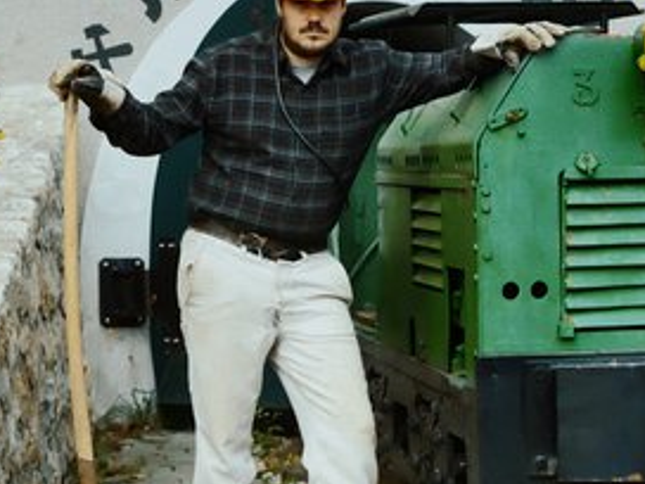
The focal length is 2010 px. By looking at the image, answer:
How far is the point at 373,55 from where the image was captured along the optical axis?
6528 mm

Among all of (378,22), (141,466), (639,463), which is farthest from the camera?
(141,466)

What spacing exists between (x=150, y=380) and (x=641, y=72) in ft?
14.8

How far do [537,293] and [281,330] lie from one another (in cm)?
87

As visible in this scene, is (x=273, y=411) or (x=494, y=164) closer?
(x=494, y=164)

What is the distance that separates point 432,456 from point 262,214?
1.05m

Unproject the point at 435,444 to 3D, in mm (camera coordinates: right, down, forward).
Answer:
(376, 678, 6715)

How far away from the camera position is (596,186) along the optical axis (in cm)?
611

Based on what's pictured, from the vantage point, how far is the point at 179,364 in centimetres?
994

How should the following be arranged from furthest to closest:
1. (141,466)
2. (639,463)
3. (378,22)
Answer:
1. (141,466)
2. (378,22)
3. (639,463)

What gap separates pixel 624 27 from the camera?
10.5 metres

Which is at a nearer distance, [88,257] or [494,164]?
[494,164]

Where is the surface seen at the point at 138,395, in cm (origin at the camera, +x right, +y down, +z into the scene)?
(-91, 76, 1005)

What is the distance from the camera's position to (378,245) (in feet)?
25.5

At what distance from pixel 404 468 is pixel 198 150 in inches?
120

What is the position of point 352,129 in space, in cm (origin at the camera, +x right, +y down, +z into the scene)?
(10, -36, 646)

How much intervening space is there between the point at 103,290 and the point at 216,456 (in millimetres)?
3665

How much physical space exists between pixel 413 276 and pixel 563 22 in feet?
3.39

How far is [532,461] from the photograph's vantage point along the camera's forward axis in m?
6.07

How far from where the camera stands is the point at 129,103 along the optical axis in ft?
20.9

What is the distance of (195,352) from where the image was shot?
6449mm

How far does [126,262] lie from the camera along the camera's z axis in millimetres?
9960

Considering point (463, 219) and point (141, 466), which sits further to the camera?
point (141, 466)
